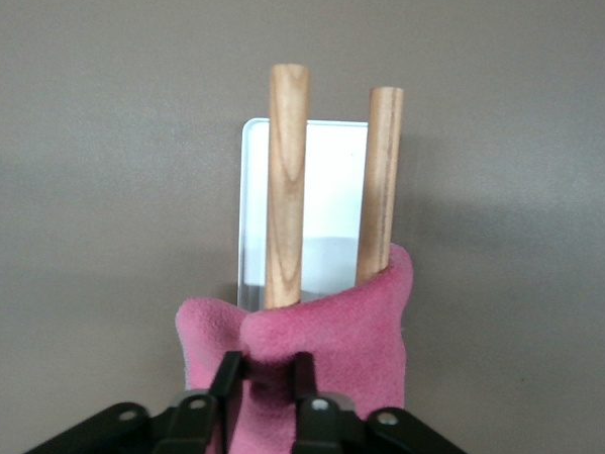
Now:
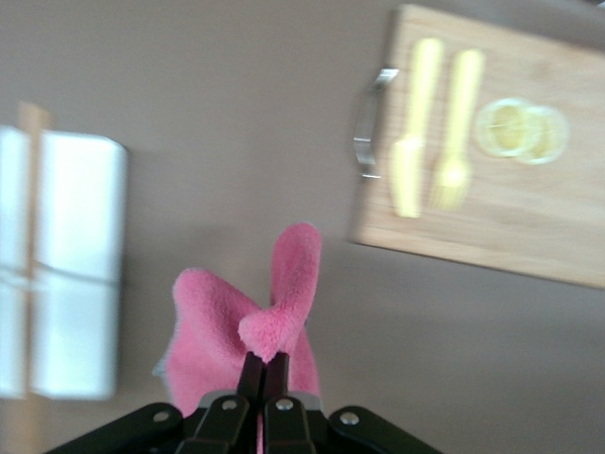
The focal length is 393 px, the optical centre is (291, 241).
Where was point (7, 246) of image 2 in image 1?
[258, 268]
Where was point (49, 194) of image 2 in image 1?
[310, 202]
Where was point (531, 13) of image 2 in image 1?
out of view
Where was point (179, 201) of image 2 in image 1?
[468, 205]
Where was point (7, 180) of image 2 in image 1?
[258, 185]
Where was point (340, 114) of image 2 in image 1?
out of view
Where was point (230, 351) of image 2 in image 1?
moved
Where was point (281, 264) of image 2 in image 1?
moved
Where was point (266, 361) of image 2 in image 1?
on the gripper
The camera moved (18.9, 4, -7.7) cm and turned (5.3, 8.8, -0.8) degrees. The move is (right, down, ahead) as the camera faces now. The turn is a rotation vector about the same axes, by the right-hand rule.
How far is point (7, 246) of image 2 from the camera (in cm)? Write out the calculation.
Same point in image 1: (258, 268)
Lens distortion: small
Corrected for the turn = (258, 268) rotated by (-5.3, -8.8, 0.8) degrees = (195, 305)
Disparity in x = 195 - 7 = 188 px
Pixels from centre = 195 - 291 = -96 px
Depth = (focal length * move right - pixels from centre * move ahead) / disparity = (393 * 18.9 - (-96) * (-7.7)) / 188 = (7427.7 - 739.2) / 188 = 6688.5 / 188 = 35.6 cm
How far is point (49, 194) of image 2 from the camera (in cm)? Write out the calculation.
Same point in image 1: (310, 202)
Lens distortion: small
Corrected for the turn = (310, 202) rotated by (-5.3, -8.8, 0.8) degrees = (250, 238)
Disparity in x = 250 - 49 = 201 px
Pixels from centre = 250 - 291 = -41 px
Depth = (focal length * move right - pixels from centre * move ahead) / disparity = (393 * 18.9 - (-41) * (-7.7)) / 201 = (7427.7 - 315.7) / 201 = 7112 / 201 = 35.4 cm
